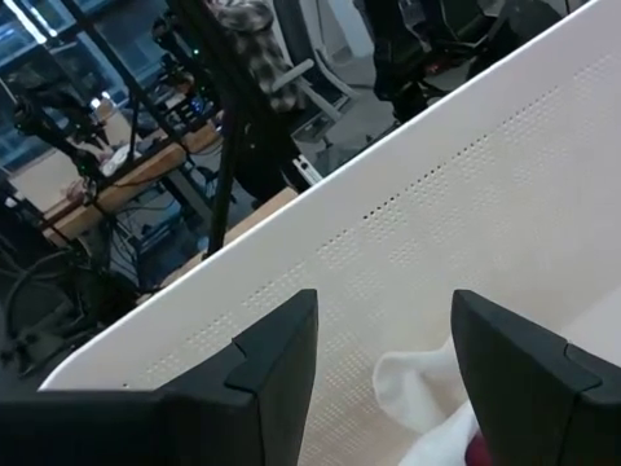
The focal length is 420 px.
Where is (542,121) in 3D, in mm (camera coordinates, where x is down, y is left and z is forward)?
(-56, -116, 199)

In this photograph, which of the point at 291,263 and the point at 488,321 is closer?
the point at 488,321

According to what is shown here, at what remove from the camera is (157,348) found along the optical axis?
0.645 feet

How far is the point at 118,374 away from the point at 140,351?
0.049 feet

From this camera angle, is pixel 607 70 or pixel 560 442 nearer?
pixel 560 442

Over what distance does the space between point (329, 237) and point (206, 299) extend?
0.205 feet

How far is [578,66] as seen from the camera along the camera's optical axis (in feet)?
0.622

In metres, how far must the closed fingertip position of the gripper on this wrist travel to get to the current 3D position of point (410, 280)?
0.122

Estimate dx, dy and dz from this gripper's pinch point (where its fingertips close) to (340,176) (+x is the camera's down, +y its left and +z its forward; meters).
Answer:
(-0.045, 0.007, 0.076)

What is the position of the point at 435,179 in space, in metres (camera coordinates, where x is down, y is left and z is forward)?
(-0.026, -0.061, 0.198)

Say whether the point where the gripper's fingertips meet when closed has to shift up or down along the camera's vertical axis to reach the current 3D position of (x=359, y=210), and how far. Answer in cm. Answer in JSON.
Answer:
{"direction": "up", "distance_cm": 3.1}

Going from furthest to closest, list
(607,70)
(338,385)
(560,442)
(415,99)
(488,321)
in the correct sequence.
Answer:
1. (415,99)
2. (338,385)
3. (607,70)
4. (488,321)
5. (560,442)

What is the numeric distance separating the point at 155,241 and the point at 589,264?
277.5 cm

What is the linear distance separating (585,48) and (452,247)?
0.377 feet

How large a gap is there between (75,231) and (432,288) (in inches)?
75.30

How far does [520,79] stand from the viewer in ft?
0.605

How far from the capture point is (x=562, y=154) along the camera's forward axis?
0.213 metres

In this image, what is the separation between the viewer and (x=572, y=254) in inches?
10.06

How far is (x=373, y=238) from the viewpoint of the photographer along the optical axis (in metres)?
0.205

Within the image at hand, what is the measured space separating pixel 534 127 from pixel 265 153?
1.678ft

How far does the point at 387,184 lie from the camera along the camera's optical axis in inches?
7.58

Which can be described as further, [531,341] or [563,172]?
[563,172]

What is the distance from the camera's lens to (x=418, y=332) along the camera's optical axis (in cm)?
24.5

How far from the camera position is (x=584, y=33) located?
18.1cm

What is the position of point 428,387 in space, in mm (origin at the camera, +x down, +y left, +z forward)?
(91, -70, 239)

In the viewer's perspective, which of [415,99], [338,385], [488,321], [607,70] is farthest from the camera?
[415,99]

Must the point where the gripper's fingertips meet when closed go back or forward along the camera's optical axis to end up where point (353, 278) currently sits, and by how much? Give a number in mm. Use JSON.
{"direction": "forward", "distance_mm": 105}
